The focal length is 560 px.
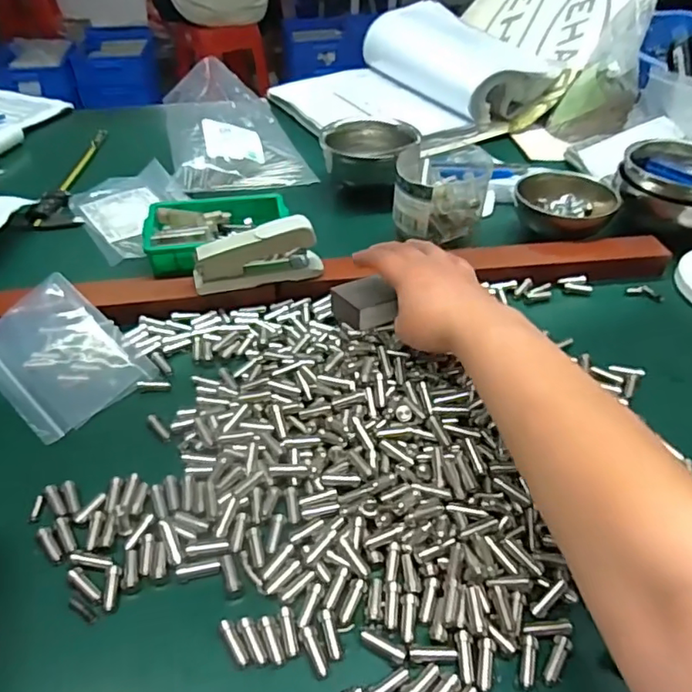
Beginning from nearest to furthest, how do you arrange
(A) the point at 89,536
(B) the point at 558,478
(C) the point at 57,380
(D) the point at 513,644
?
(B) the point at 558,478 → (D) the point at 513,644 → (A) the point at 89,536 → (C) the point at 57,380

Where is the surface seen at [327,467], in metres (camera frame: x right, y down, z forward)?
(-0.014, 0.088, 0.400)

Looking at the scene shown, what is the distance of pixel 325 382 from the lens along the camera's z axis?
44.1cm

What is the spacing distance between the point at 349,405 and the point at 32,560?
9.60 inches

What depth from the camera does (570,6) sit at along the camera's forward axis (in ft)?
3.34

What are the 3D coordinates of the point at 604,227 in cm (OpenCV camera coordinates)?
(29.7, -13.5, 67.7)

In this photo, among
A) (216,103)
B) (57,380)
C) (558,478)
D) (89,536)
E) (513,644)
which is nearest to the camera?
(558,478)

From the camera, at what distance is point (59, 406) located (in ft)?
1.47

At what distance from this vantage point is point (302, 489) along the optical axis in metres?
0.40

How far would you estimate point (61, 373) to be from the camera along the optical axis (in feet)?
1.55

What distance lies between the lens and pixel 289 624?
321 mm

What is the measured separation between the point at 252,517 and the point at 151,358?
19.2 cm

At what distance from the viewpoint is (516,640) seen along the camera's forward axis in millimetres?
319

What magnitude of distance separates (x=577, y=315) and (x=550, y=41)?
651 millimetres

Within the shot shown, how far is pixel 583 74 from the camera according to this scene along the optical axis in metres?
0.88

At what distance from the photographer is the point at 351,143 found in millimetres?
758

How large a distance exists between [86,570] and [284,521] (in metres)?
0.13

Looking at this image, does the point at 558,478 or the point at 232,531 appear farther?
the point at 232,531

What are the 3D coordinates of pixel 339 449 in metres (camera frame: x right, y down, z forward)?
(-0.005, 0.075, 0.404)

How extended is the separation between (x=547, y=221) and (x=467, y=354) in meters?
0.36

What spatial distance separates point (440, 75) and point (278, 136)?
1.193ft

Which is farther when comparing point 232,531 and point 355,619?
point 232,531

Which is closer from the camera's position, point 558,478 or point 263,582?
point 558,478
